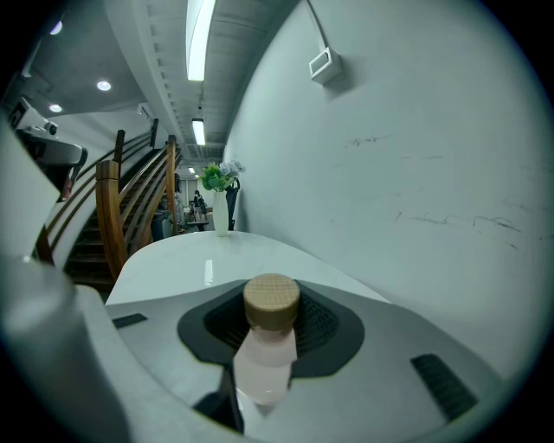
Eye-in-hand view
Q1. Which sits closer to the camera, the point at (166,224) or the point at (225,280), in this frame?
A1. the point at (225,280)

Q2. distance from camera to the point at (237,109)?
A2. 60.3 inches

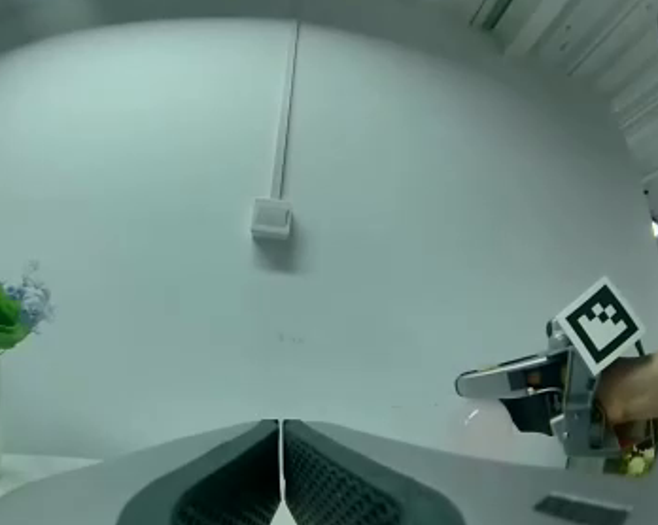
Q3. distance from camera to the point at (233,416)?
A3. 21.3 inches

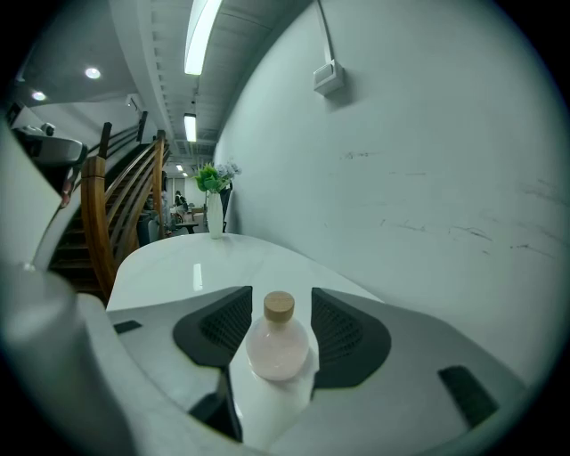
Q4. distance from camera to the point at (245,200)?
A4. 39.8 inches

